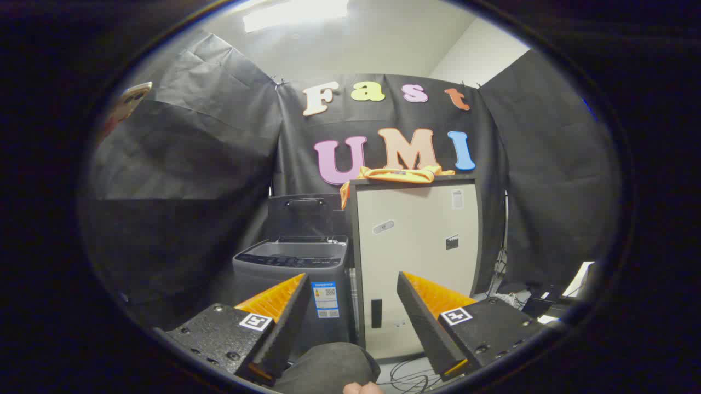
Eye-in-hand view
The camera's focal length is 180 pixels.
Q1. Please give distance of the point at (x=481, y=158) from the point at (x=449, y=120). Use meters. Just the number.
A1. 0.345

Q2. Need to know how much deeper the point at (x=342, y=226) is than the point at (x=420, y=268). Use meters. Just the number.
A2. 0.320

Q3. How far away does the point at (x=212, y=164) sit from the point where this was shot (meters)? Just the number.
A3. 0.513

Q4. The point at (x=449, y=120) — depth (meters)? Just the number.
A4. 0.913

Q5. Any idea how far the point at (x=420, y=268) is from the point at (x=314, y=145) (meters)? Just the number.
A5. 0.908

